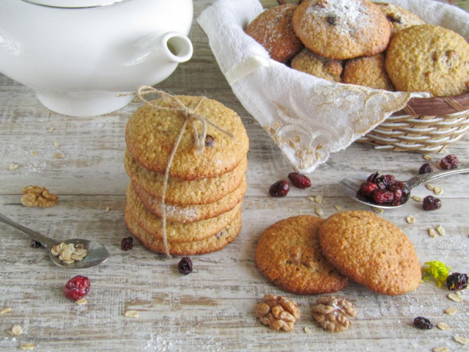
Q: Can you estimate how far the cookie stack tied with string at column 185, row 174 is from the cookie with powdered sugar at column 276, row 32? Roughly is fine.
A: roughly 17 cm
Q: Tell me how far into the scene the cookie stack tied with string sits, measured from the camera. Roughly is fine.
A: roughly 44 cm
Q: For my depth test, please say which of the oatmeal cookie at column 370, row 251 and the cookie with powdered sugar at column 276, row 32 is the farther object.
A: the cookie with powdered sugar
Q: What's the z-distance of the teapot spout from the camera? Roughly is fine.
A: roughly 51 cm
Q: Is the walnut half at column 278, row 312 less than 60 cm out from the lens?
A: yes
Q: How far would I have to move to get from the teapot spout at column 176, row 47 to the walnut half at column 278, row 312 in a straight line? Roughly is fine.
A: roughly 19 cm
